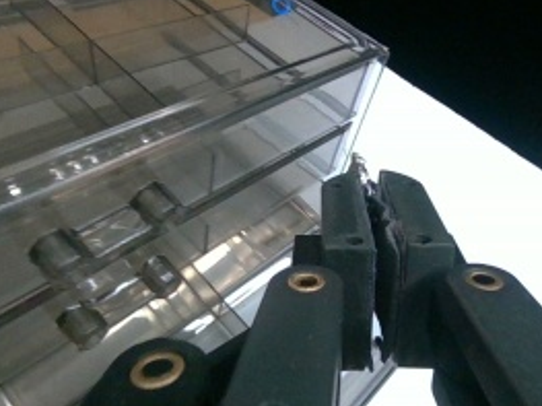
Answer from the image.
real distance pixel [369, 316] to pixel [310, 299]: 17 millimetres.
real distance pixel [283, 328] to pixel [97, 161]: 67 millimetres.
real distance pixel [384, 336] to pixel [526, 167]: 283 millimetres.
